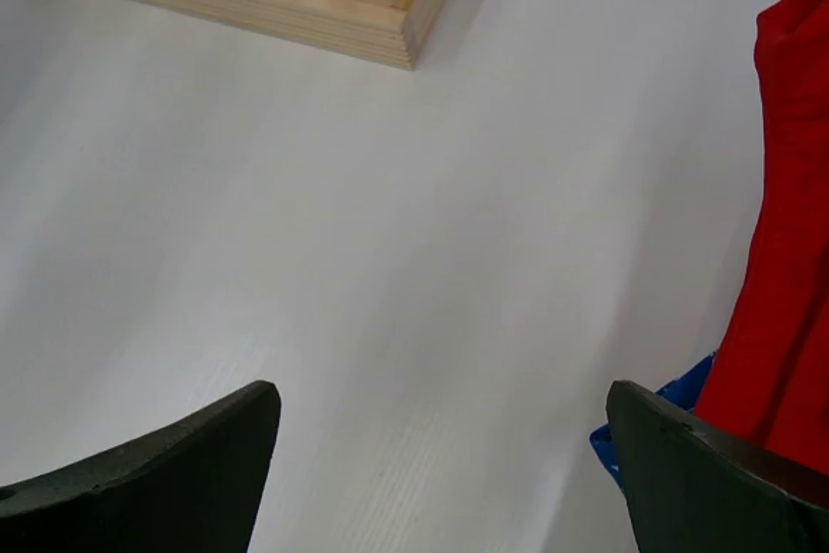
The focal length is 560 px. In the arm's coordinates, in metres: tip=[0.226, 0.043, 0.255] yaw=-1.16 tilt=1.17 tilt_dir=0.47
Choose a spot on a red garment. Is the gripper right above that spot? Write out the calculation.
Red garment: pixel (808, 381)
Spot straight below the gripper: (490, 453)
Offset right in the image ≈ 0.125 m
Offset up in the image ≈ 0.013 m
Image right, in the arm's axes = (cos(yaw), sin(yaw)) = (cos(-1.16), sin(-1.16)) = (0.399, -0.917)
Image up, in the arm's axes = (-sin(yaw), cos(yaw)) = (0.917, 0.399)
Move = offset right × image right + offset up × image up = 0.125 × (0.399, -0.917) + 0.013 × (0.917, 0.399) = (0.062, -0.109) m
New position = tip + move = (0.226, 0.043) + (0.062, -0.109) = (0.288, -0.066) m
Distance to move = √(0.062² + (-0.109)²) = 0.125 m
Lined up (within 0.02 m)? 0.125 ≥ 0.02, so no
